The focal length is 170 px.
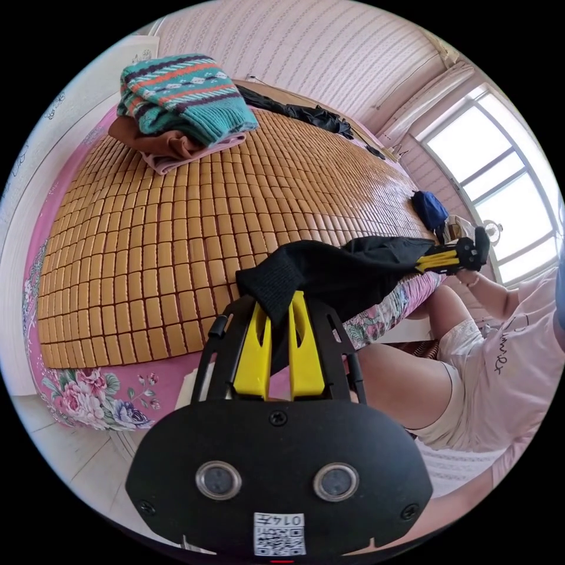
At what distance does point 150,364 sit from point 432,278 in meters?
0.828

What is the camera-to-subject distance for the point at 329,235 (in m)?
0.291

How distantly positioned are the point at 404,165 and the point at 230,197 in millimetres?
1792

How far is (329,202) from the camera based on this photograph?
12.82 inches

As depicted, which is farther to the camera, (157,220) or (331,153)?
(331,153)

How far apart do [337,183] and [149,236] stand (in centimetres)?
43.6

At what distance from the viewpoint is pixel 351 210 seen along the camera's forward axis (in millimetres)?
353

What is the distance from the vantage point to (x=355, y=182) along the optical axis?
438 millimetres

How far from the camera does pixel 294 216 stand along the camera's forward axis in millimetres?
269

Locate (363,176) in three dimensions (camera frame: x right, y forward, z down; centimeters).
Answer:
(29.4, 49.0, -41.4)

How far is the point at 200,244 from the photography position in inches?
7.71

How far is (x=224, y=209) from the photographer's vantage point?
0.223m

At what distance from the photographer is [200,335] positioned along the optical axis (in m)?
0.168

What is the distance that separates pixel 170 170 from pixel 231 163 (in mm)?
116

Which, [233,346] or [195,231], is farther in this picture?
[195,231]

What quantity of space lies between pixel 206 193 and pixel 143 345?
23.0 cm

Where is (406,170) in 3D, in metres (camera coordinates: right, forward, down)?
(1.152, 1.052, -1.096)

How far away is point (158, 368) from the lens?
0.138m

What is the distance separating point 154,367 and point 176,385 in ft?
0.107

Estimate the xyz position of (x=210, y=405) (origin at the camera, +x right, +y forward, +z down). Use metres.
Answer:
(-0.027, 0.047, 0.042)

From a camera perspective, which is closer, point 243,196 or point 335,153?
point 243,196

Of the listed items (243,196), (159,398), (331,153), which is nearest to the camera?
(159,398)

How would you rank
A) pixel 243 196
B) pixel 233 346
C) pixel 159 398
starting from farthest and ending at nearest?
1. pixel 243 196
2. pixel 159 398
3. pixel 233 346
